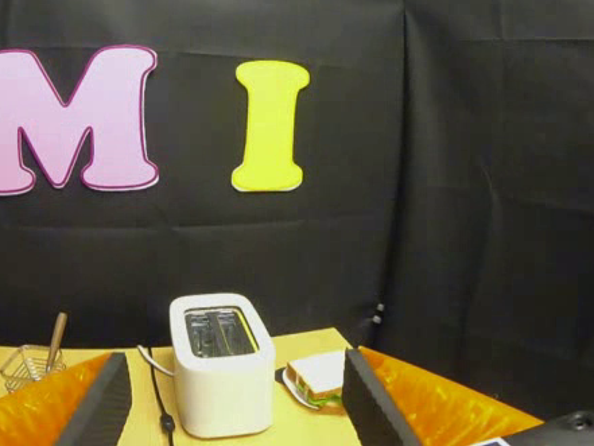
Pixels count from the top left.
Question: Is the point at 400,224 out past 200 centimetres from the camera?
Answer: no

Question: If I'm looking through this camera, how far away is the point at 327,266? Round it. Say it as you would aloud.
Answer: one hundred eight centimetres

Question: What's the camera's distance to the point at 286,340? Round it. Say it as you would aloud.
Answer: eighty-three centimetres

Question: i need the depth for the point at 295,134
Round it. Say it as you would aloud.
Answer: ninety-five centimetres

